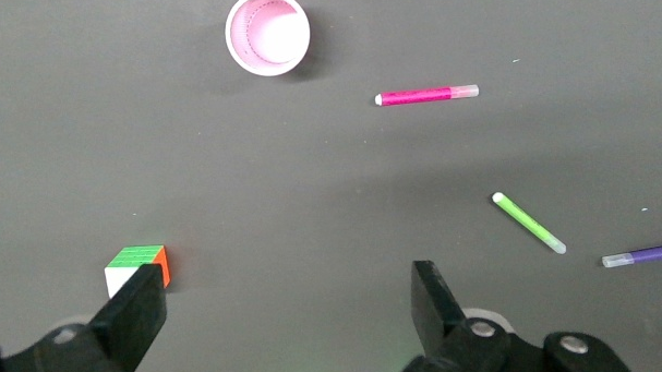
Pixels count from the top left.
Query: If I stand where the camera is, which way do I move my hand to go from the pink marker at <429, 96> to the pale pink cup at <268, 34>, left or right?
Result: left
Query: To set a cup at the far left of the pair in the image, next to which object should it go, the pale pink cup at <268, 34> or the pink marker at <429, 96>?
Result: the pale pink cup
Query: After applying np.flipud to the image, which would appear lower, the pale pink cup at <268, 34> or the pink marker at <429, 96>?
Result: the pale pink cup
